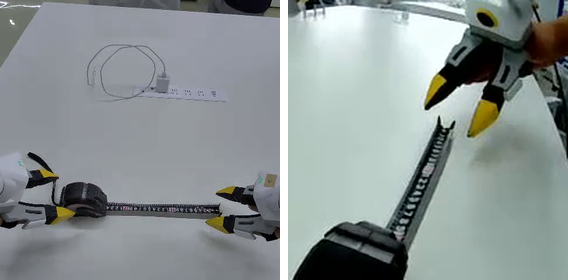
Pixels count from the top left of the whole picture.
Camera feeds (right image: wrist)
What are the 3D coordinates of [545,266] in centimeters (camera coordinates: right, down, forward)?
(12.1, 10.8, 25.0)

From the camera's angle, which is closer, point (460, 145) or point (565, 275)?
point (565, 275)

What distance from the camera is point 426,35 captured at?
114.3 cm

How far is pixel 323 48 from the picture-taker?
736 millimetres

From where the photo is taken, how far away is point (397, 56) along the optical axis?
752 millimetres

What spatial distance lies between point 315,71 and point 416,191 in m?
0.390

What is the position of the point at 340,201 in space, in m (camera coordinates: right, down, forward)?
(-0.079, 0.056, 0.256)

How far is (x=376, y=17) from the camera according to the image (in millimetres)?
1444

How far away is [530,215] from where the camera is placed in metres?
0.308

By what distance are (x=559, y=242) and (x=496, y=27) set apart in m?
0.242

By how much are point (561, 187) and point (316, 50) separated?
2.073ft

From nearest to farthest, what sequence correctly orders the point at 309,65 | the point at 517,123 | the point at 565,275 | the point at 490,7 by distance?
the point at 565,275, the point at 490,7, the point at 517,123, the point at 309,65

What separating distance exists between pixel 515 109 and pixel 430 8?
2.495 m

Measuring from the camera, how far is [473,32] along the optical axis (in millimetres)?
380

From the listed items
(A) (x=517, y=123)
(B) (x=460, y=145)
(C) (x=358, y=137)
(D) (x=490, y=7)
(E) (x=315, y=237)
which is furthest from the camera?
(A) (x=517, y=123)

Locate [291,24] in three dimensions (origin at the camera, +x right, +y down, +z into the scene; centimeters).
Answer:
(-50.8, -50.2, 106.5)

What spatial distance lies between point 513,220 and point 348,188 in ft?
0.566

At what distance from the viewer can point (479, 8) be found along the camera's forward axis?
12.87 inches

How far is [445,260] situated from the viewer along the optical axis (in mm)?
229

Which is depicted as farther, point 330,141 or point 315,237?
point 330,141

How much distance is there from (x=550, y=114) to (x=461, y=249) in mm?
488

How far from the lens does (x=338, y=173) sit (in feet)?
0.948

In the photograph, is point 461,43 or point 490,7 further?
point 461,43
